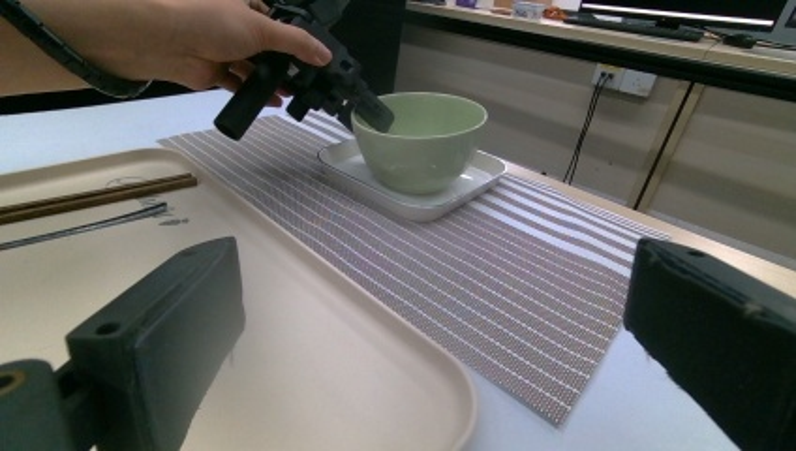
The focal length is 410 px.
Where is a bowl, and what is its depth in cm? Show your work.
Pixel: (419, 155)
Edges: (357, 142), (475, 142)
Apparent span = 475 - 357 = 118 px
Actual span ≈ 10.2 cm
Distance = focal length × actual span / apparent span = 410 × 10.2 / 118 = 35.4 cm
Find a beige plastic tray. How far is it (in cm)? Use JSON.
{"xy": [335, 380], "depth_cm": 20.1}
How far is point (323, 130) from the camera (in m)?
0.498
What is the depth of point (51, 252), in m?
0.262
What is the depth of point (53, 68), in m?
0.260
